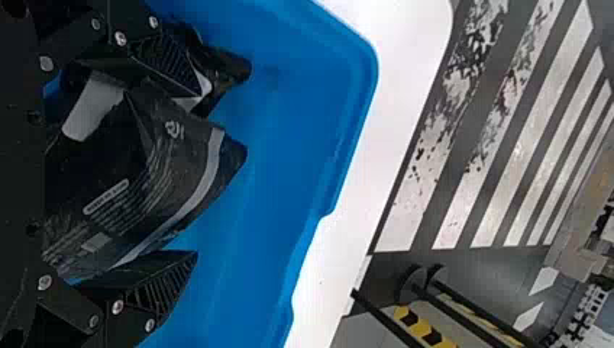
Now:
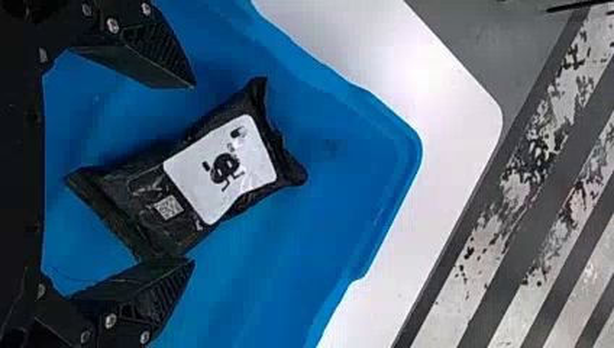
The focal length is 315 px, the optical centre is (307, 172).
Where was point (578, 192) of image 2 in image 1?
[510, 80]
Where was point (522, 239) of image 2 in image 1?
[464, 133]
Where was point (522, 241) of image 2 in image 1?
[464, 134]
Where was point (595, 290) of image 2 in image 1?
[522, 165]
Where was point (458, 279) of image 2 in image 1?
[412, 179]
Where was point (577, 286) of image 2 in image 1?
[508, 165]
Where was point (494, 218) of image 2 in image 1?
[440, 117]
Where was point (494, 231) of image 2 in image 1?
[440, 129]
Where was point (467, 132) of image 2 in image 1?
[417, 36]
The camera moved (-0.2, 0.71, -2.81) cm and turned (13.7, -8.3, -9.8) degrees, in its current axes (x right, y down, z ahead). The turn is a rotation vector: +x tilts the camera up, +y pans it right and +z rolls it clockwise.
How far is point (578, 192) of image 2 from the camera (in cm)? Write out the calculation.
Same point in image 1: (510, 80)
Lens distortion: small
With the camera's turn undone = (510, 80) rotated by (-13.7, 8.3, 9.8) degrees = (582, 194)
Parallax in x = 582 - 578 = 4 px, too small to triangulate
Estimated depth: about 205.9 cm
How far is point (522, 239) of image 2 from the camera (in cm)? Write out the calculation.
Same point in image 1: (464, 133)
Lens distortion: small
With the camera's turn undone = (464, 133) rotated by (-13.7, 8.3, 9.8) degrees = (526, 243)
Parallax in x = 526 - 522 = 4 px, too small to triangulate
Estimated depth: about 189.3 cm
